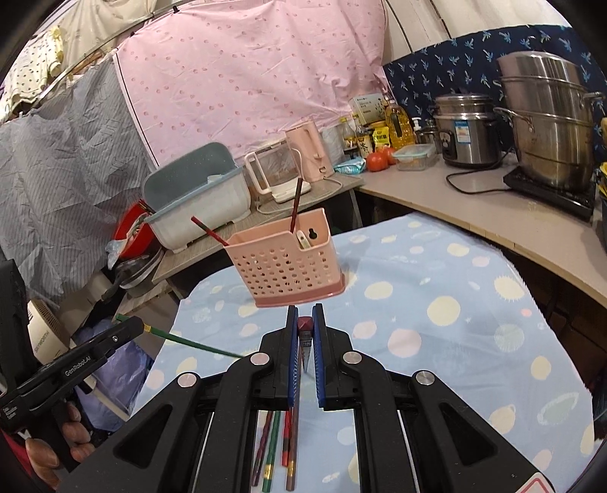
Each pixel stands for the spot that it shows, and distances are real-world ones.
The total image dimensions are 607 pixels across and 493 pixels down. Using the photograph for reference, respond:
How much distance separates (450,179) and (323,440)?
0.722m

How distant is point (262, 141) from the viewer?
962mm

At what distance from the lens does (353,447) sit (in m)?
0.186

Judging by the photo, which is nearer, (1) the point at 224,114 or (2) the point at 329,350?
(2) the point at 329,350

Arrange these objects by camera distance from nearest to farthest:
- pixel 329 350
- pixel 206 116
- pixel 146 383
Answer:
pixel 329 350
pixel 146 383
pixel 206 116

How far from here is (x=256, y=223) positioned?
2.376 ft

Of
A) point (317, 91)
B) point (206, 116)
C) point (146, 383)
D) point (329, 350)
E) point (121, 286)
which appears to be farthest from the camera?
point (317, 91)

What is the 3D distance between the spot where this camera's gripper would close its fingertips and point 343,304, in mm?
275

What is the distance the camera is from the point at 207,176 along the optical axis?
904mm

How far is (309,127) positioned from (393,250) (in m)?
0.599

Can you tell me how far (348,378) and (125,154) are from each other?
1.169 metres

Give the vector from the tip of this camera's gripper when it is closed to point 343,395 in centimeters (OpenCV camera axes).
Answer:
(1.1, 0.8, -6.5)

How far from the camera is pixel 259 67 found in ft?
2.625

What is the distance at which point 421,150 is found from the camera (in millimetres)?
723

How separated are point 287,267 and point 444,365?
0.946 feet

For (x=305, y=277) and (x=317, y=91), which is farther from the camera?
(x=317, y=91)

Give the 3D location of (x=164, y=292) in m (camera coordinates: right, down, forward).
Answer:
(-0.520, 0.138, 0.750)

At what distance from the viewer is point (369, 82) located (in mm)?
999

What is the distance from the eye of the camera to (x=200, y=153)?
79.8 cm

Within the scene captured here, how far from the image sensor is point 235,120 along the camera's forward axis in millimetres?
880

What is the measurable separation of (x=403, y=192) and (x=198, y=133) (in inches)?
33.73

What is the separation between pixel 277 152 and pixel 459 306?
3.136 ft

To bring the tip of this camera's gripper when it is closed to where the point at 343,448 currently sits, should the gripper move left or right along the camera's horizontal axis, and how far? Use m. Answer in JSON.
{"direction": "right", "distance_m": 0.041}

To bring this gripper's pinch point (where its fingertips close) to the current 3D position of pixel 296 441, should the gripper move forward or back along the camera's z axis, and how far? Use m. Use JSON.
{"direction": "forward", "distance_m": 0.082}

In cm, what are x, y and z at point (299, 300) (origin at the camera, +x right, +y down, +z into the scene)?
(-1.0, 8.4, 43.6)

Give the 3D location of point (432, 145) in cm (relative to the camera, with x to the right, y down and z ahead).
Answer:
(50.5, -43.7, 76.1)

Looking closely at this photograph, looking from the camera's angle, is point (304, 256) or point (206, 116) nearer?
point (304, 256)
